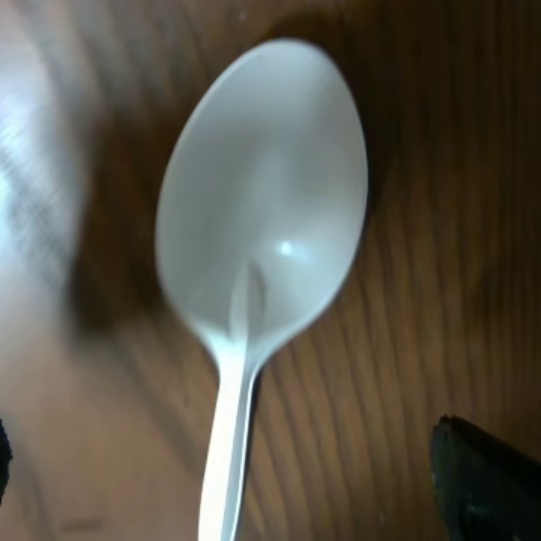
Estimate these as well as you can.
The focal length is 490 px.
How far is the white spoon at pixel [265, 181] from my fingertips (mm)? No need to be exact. about 52 mm
